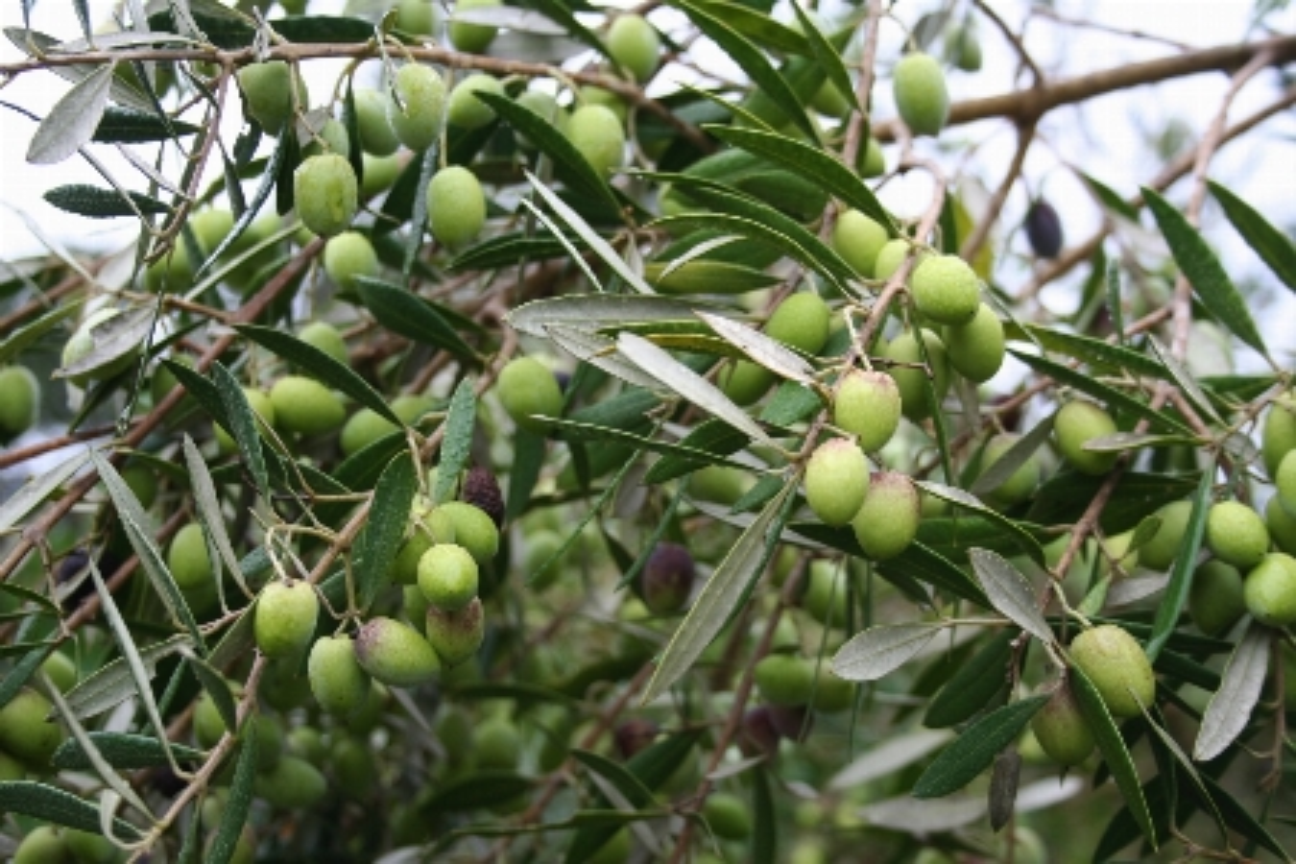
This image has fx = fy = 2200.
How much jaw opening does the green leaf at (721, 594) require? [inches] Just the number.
0.3
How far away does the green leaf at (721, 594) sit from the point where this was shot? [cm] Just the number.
46.3
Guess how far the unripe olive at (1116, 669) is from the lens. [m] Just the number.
0.493
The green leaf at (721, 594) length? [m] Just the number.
0.055
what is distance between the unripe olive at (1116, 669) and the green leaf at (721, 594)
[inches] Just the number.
3.8
